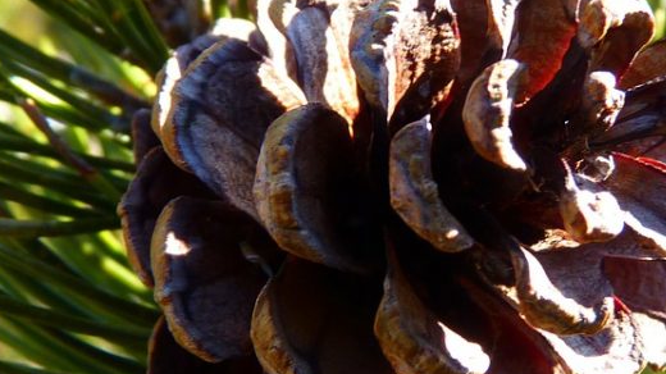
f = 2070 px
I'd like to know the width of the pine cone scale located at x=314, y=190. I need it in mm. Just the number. 8
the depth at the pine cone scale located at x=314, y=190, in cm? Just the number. 15.5
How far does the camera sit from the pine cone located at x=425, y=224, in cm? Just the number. 15.0
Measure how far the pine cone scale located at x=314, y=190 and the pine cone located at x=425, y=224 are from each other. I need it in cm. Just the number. 1.0
